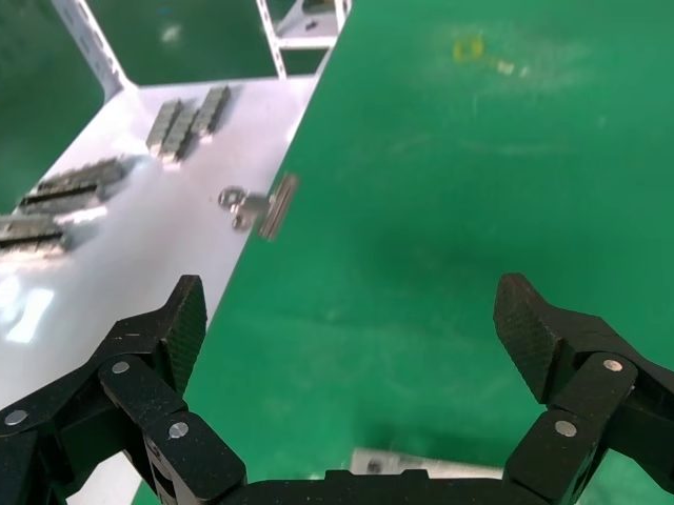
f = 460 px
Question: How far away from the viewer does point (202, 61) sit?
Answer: The camera is 234.2 cm from point (202, 61).

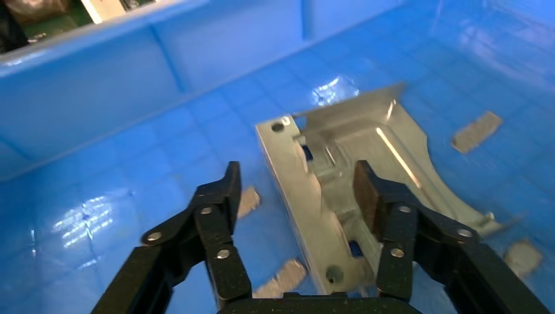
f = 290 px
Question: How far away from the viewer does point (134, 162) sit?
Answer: The camera is 24.8 cm from point (134, 162).

